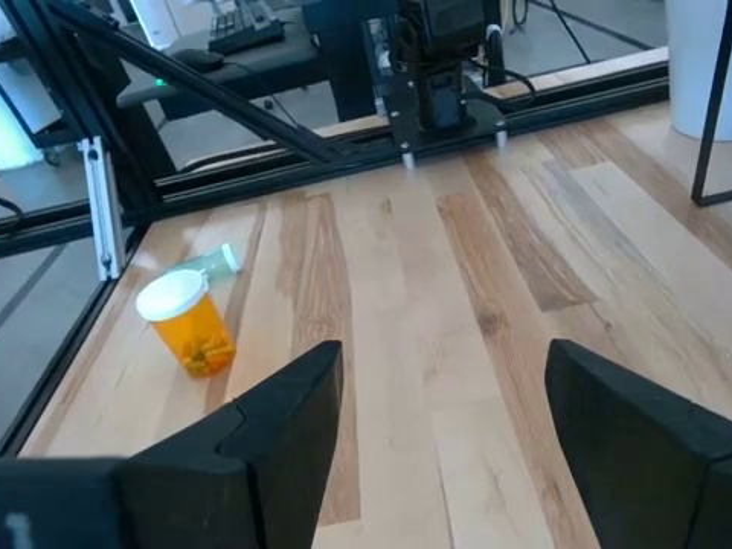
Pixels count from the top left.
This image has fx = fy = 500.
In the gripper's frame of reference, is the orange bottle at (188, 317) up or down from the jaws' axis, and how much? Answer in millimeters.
Down: 83 millimeters
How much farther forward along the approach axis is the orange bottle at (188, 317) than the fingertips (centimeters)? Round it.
20 centimeters
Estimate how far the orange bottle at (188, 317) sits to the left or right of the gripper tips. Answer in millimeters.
Left: 151 millimeters
